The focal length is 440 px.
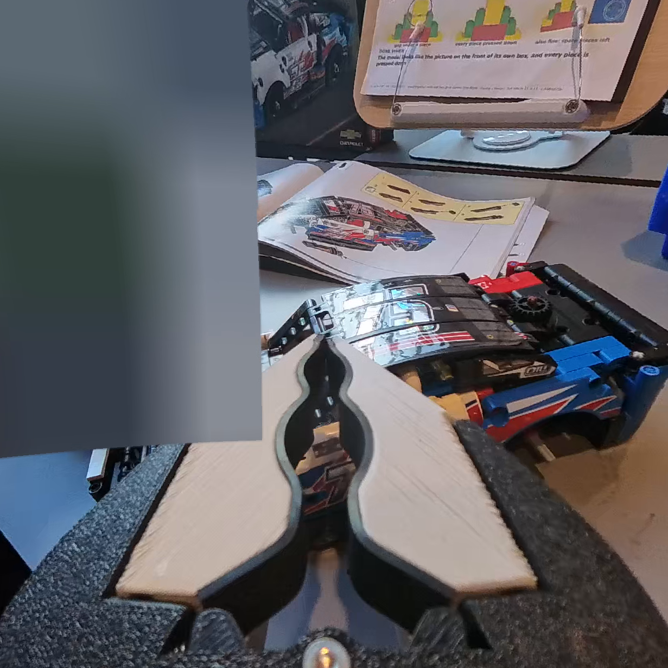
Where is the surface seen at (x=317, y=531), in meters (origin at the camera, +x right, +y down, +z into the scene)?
(-0.008, 0.093, 0.196)

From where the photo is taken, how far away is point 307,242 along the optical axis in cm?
41.9

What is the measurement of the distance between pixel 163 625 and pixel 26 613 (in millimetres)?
19

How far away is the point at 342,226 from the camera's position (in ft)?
1.463

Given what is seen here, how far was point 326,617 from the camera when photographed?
169 millimetres

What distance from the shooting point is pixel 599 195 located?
0.467m

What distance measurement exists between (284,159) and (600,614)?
0.810 meters

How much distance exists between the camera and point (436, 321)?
0.211 metres

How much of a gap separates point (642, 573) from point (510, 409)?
82 millimetres

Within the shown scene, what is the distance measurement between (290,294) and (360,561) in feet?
1.090

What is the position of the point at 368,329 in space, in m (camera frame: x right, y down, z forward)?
(0.016, -0.001, 0.210)

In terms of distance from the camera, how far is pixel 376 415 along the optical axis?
0.098 m

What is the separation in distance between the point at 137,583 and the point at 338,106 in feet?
2.443

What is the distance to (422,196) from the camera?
1.656ft

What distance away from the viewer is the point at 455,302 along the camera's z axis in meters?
0.229

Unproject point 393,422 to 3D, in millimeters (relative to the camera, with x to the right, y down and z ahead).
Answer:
(13, 20, 95)

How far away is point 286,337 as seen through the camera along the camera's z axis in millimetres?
244
